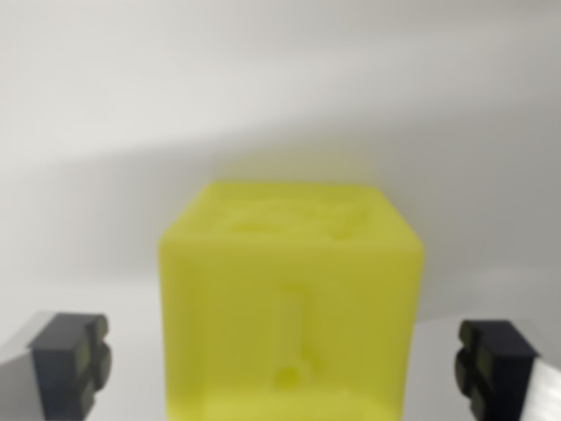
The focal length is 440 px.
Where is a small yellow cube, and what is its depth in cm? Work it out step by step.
Position in the image: (291, 280)
Endpoints: (162, 301), (416, 301)
Size in pixels = 416 - 162 = 254 px
Real size ~ 5.6 cm
Distance = focal length * real size / size in pixels = 440 * 5.6 / 254 = 9.7 cm
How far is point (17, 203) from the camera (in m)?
0.143
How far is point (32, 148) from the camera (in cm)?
13.7
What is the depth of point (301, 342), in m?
0.100
